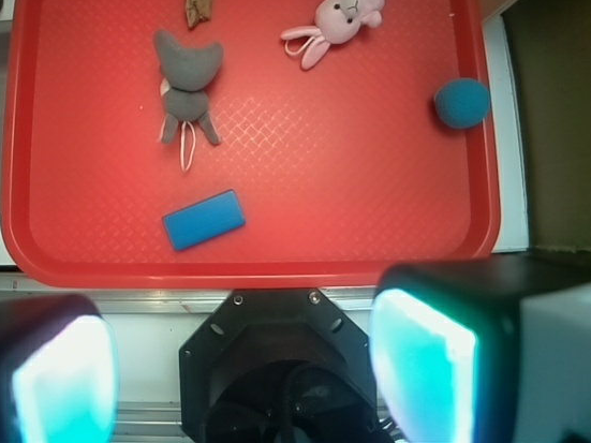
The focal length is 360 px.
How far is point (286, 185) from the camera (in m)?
0.30
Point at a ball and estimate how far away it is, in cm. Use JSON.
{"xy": [461, 103], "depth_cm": 28.8}
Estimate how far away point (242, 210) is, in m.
0.30
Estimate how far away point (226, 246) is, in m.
0.30
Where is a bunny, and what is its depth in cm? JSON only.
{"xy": [341, 12], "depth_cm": 29.3}
